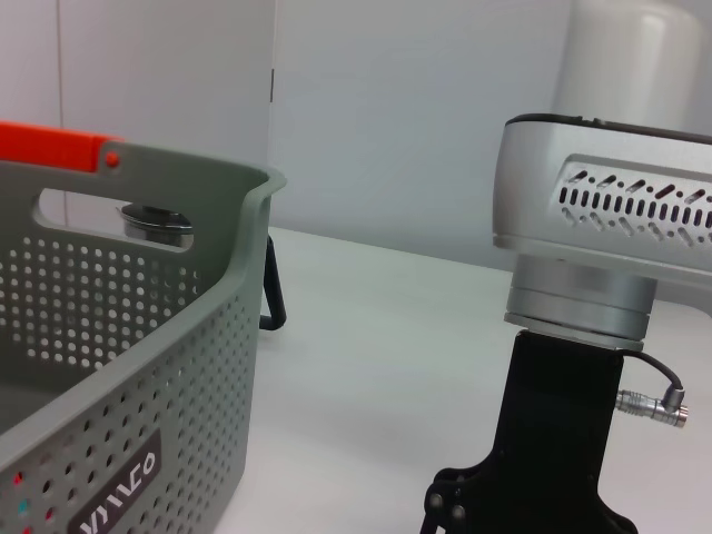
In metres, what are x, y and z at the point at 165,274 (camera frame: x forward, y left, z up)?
(0.429, 0.116, -0.002)

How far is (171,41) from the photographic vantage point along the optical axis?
2.224 ft

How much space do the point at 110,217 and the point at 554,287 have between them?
48.2cm

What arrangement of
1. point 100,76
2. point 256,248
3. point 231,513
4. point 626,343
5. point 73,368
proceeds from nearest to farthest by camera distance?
point 626,343 < point 256,248 < point 231,513 < point 73,368 < point 100,76

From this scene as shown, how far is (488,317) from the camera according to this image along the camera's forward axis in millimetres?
698

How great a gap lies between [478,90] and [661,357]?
389mm

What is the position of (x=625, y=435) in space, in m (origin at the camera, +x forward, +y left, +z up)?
(0.516, -0.209, -0.124)

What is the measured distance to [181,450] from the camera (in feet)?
0.977

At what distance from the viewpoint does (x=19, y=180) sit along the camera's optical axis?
43.0 cm

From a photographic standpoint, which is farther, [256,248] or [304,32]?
[304,32]

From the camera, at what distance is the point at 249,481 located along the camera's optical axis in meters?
0.419

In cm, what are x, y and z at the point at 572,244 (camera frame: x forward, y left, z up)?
(26.6, -8.7, 1.1)

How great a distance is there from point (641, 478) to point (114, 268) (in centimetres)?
37.8

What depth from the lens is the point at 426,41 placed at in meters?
0.846

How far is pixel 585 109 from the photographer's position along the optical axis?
11.62 inches

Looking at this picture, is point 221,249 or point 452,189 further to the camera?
point 452,189

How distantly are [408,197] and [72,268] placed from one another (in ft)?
1.769

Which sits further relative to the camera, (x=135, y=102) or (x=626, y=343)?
(x=135, y=102)

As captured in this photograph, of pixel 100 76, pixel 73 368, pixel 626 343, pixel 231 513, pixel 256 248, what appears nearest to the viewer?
pixel 626 343

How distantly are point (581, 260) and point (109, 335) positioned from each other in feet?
1.027

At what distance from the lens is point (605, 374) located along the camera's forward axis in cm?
27.9

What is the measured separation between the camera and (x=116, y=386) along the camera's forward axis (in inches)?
8.73

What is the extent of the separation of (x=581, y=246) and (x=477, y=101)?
2.053ft
